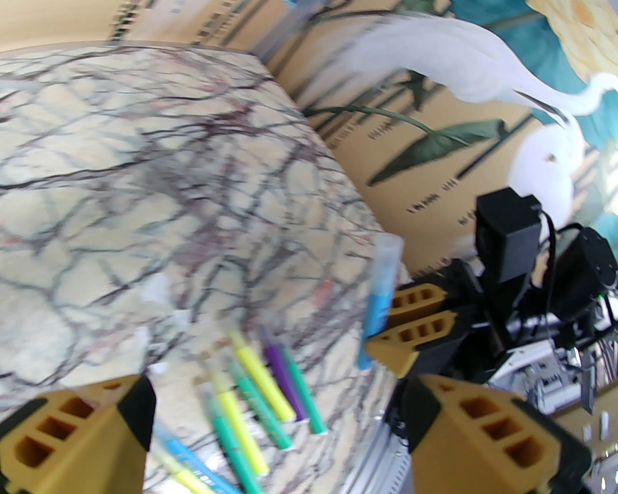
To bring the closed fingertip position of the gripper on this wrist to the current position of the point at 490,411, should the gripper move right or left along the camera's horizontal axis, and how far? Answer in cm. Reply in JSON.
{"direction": "right", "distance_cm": 6.0}

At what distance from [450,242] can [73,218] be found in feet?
2.367

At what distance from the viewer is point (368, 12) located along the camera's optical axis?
0.569 meters

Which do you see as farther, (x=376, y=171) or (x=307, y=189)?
(x=376, y=171)

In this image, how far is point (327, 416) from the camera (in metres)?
0.345

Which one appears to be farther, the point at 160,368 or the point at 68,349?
the point at 160,368

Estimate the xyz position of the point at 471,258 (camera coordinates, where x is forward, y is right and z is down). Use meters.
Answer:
(0.654, 0.449, 0.050)

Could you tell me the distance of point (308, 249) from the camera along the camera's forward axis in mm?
470

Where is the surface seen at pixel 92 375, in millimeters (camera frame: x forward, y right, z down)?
(205, -150, 111)

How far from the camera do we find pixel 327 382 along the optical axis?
1.221 ft

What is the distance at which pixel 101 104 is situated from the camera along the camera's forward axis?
1.068 ft

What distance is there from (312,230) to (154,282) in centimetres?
27.7

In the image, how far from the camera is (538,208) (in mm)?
143

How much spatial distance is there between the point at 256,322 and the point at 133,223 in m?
0.168

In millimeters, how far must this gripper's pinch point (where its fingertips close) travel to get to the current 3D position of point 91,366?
195

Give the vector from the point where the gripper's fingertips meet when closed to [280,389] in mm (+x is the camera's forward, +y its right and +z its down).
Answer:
(227, 5, 117)

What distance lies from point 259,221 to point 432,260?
0.487m

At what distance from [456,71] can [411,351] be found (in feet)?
2.027

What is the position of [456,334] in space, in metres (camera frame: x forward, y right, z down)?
(0.181, 0.117, 0.064)

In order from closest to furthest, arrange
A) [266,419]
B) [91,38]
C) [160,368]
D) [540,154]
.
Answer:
[160,368]
[266,419]
[91,38]
[540,154]

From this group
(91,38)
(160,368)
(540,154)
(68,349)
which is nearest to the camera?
(68,349)

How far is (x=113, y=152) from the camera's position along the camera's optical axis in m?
0.313

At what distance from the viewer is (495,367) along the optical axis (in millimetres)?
175

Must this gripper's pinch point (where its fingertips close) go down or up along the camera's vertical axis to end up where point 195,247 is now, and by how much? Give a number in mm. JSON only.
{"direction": "up", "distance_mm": 34}

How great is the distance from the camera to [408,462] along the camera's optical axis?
1.294 ft

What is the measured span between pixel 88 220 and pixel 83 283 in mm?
63
